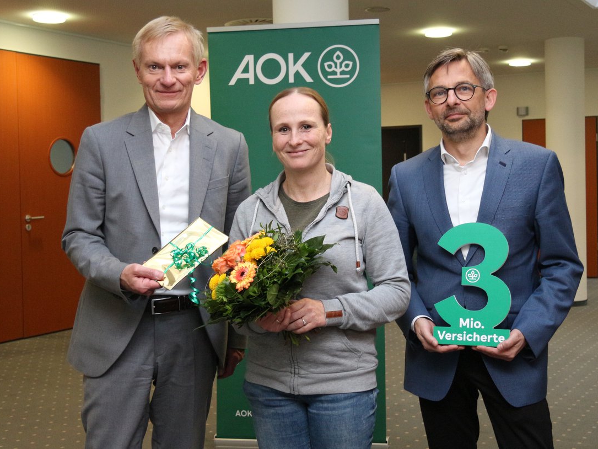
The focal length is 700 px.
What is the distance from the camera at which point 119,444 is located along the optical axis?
6.81 ft

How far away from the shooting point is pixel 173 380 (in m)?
2.13

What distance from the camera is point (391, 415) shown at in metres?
4.48

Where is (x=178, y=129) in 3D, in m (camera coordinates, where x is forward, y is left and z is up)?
(2.18, 0.37, 0.29)

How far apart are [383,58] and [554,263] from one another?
7.31 meters

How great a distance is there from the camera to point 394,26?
7.10m

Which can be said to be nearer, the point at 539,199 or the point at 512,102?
the point at 539,199

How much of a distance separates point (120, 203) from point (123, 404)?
587mm

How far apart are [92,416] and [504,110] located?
977cm

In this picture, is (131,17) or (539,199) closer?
(539,199)

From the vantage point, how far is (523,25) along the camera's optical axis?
720cm

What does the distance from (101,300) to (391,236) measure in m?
0.88

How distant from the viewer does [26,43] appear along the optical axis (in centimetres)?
686

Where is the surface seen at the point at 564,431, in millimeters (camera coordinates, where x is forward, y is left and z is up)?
(4111, -1561, -1213)

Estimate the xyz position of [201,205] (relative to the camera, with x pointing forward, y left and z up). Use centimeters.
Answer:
(212, 29, 6)

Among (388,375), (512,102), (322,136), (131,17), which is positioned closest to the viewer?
(322,136)

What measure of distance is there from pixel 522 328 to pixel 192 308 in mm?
973

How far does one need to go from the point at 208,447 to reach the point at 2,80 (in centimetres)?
438

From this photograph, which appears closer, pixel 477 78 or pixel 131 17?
pixel 477 78

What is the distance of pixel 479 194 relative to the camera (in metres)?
2.15

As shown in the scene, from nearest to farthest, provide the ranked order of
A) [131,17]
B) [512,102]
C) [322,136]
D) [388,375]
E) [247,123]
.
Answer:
[322,136], [247,123], [388,375], [131,17], [512,102]

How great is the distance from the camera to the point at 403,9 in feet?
20.9

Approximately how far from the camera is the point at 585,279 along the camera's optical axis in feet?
27.8
